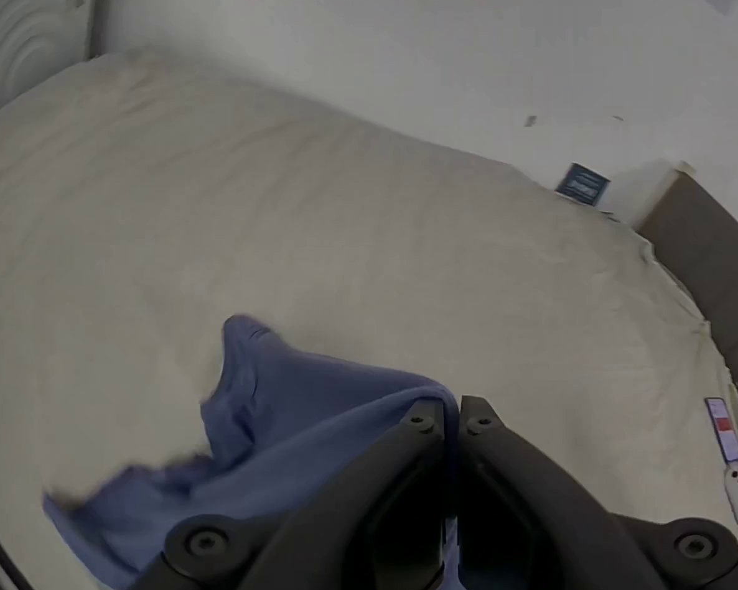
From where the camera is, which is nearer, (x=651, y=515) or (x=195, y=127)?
(x=651, y=515)

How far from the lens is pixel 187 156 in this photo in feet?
1.895

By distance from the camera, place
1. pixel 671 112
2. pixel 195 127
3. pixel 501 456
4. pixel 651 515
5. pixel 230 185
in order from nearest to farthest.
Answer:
pixel 501 456 < pixel 651 515 < pixel 230 185 < pixel 195 127 < pixel 671 112

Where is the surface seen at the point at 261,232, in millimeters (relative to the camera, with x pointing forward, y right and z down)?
(517, -164, -88)

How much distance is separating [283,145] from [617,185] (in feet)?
3.696

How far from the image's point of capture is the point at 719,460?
1.331 feet

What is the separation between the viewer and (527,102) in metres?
0.879

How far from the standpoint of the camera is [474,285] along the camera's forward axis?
1.898 feet

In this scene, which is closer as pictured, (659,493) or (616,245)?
(659,493)

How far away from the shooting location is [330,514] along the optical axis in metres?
0.063

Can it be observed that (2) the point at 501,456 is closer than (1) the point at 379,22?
Yes

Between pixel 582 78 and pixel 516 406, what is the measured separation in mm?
981

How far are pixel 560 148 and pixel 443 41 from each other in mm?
523

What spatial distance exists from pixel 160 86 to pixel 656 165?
1.611 meters

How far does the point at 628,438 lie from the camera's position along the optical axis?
1.415ft

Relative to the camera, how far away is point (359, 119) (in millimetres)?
920

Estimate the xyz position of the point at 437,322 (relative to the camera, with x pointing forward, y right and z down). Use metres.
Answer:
(0.505, 0.098, 0.041)

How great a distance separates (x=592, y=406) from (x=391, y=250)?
41.6 centimetres

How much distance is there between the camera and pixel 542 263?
2.241ft

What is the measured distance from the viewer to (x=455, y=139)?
1.009 meters

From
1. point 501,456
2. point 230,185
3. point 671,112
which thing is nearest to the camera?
point 501,456

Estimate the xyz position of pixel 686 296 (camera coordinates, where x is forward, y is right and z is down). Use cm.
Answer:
(70.5, 86.9, 3.6)

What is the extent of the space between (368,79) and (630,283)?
3.093ft
